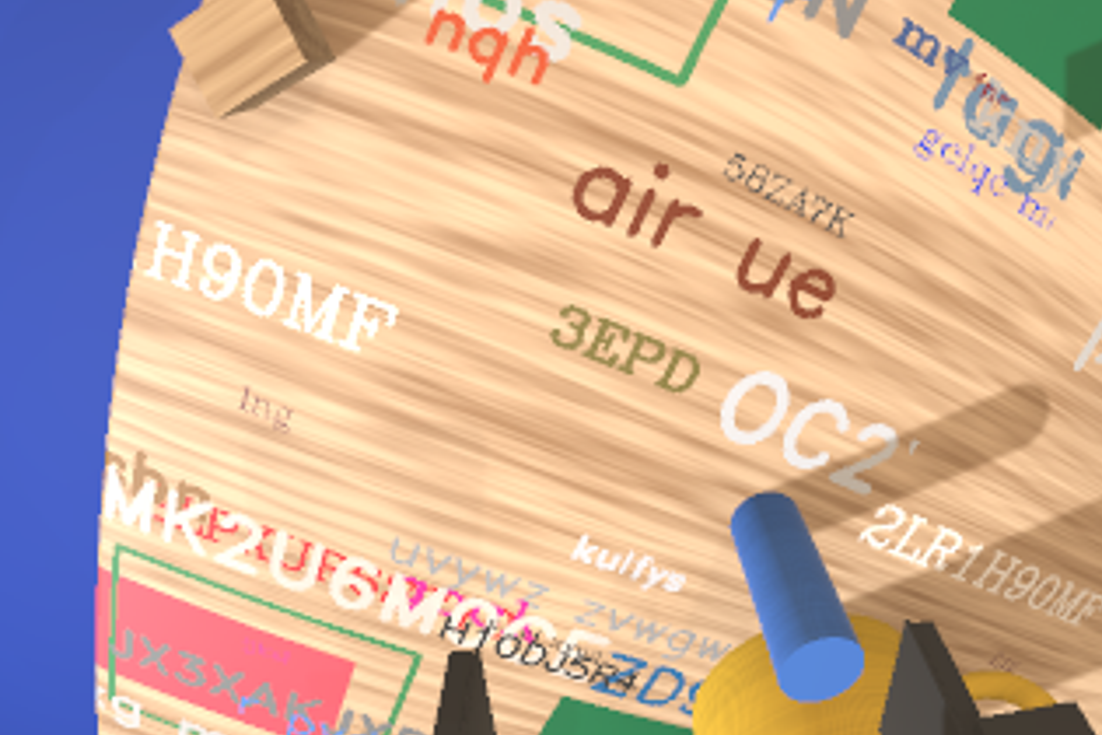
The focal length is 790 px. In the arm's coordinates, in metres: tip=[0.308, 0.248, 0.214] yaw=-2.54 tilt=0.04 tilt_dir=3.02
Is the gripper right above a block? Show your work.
Block: pixel (250, 43)
Going straight down, the gripper lands at: (625, 350)
Offset right in the picture ~ -0.077 m
Offset up in the picture ~ 0.088 m
Picture right, in the arm's axes = (cos(yaw), sin(yaw)) = (cos(-2.54), sin(-2.54)) = (-0.824, -0.566)
Picture up, in the arm's axes = (-sin(yaw), cos(yaw)) = (0.566, -0.824)
Move = offset right * picture right + offset up * picture up = -0.077 * (-0.824, -0.566) + 0.088 * (0.566, -0.824) = (0.113, -0.029) m
Goal = tip + move = (0.308, 0.248) + (0.113, -0.029) = (0.421, 0.219) m
Length of the move = sqrt(0.113**2 + (-0.029)**2) = 0.117 m
Lined up (within 0.02 m)? 0.117 >= 0.02, so no
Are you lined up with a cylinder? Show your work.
Cylinder: pixel (795, 600)
Going straight down, the gripper lands at: (625, 350)
Offset right in the picture ~ 0.036 m
Offset up in the picture ~ -0.048 m
Picture right, in the arm's axes = (cos(yaw), sin(yaw)) = (cos(-2.54), sin(-2.54)) = (-0.824, -0.566)
Picture up, in the arm's axes = (-sin(yaw), cos(yaw)) = (0.566, -0.824)
Move = offset right * picture right + offset up * picture up = 0.036 * (-0.824, -0.566) + (-0.048) * (0.566, -0.824) = (-0.057, 0.019) m
Goal = tip + move = (0.308, 0.248) + (-0.057, 0.019) = (0.251, 0.267) m
Length of the move = sqrt((-0.057)**2 + 0.019**2) = 0.060 m
Lined up (within 0.02 m)? 0.060 >= 0.02, so no
